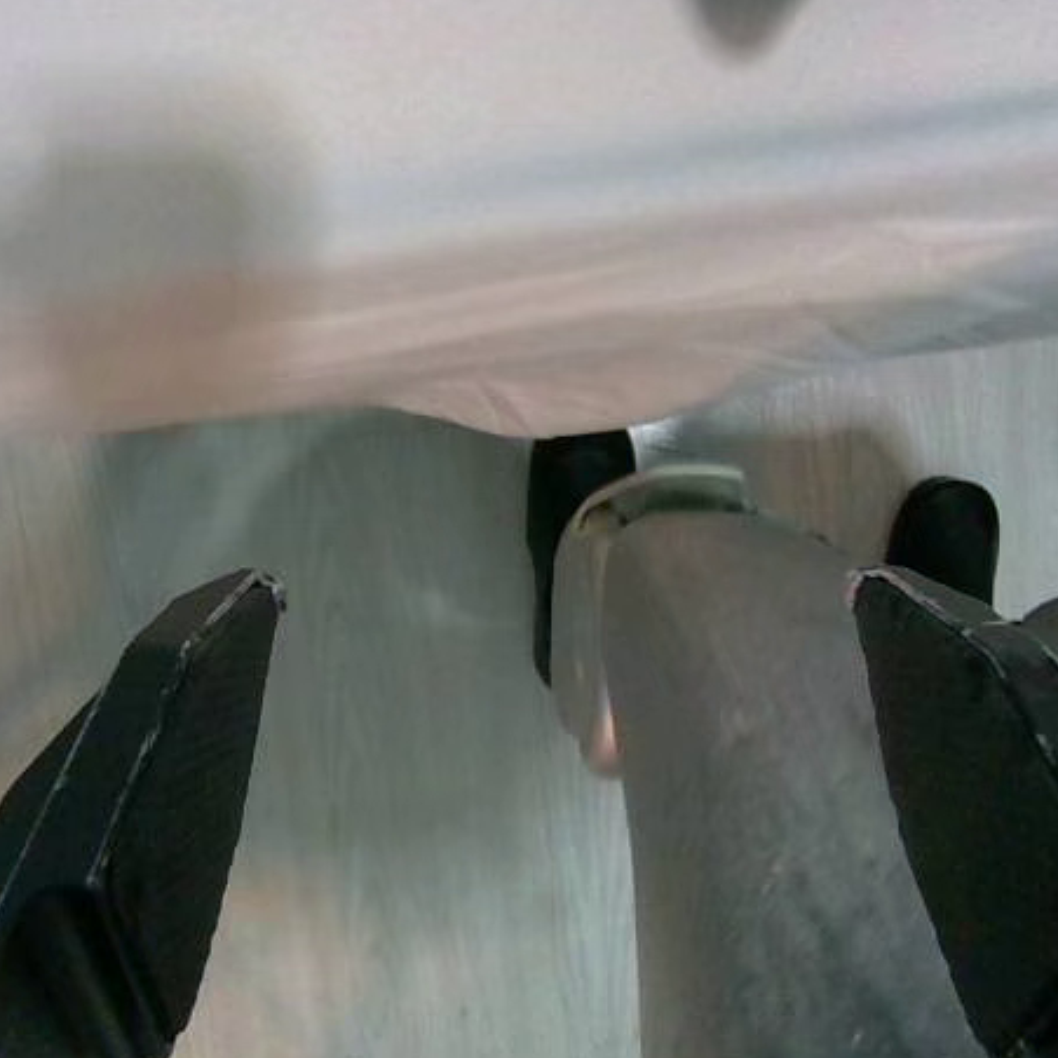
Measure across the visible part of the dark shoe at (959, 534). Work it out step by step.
True size ≈ 6.5 cm
Endpoints: (899, 510), (999, 550)
Apparent size = √((999 - 899)² + (550 - 510)²) = 108 px
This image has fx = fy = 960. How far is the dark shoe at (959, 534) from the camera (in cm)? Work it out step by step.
Distance = focal length · true size / apparent size = 960 · 6.5 / 108 = 57.8 cm
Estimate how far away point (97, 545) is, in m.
0.594
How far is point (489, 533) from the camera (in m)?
0.604
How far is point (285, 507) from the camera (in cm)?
59.4
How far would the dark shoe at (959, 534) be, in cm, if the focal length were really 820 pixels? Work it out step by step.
Distance = focal length · true size / apparent size = 820 · 6.5 / 108 = 49.4 cm
